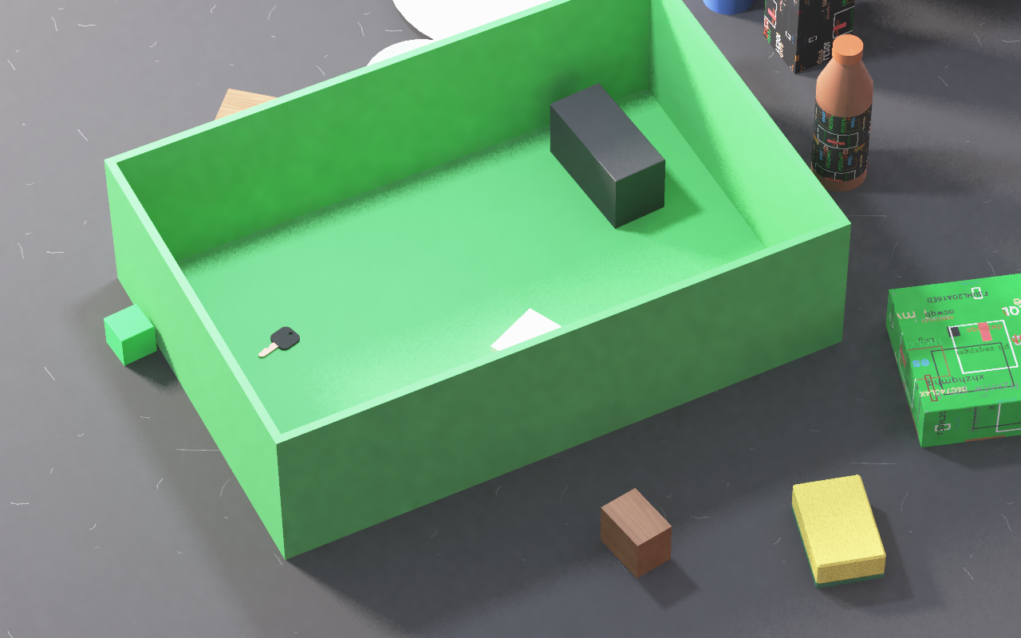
does the spot at (x=185, y=25) sit further than 2 metres away from the lens
yes

What distance separates the sponge at (x=838, y=531) from the camera? Report lengths in m.
3.90

What depth does the camera see the box at (x=607, y=155) at? Report lengths in m.
4.17

Please tell me the depth of the key at (x=281, y=340) as seen from the camera. Report lengths in m.
4.10

What is the Euclidean distance between the spot at (x=185, y=25) and the sponge at (x=838, y=531)? Report lengths in m.
0.96

How far does the bottle at (x=842, y=118) lie from the point of view of this shot? Report lengths in m.
4.16

distance from camera to the spot at (x=669, y=553)? Report lengths in m.
3.92

